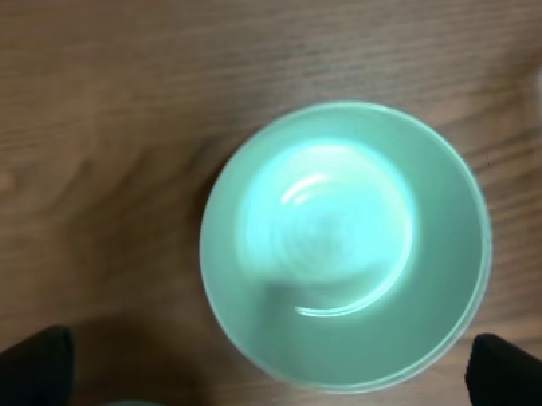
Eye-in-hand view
Is it more than 40 cm from the camera to the spot at pixel (81, 27)?
A: No
B: Yes
Answer: A: No
Along the viewing direction, how far away is the spot at pixel (297, 306)?
A: 13.5 cm
B: 22.5 cm
Answer: B: 22.5 cm
Need depth of the spot at pixel (309, 397) from the camera.
A: 7.9 cm
B: 4.6 cm
C: 13.6 cm
D: 23.2 cm
Answer: D: 23.2 cm
How far is the spot at pixel (510, 201) from where the picture was taken?
A: 11.9 cm
B: 22.7 cm
Answer: B: 22.7 cm
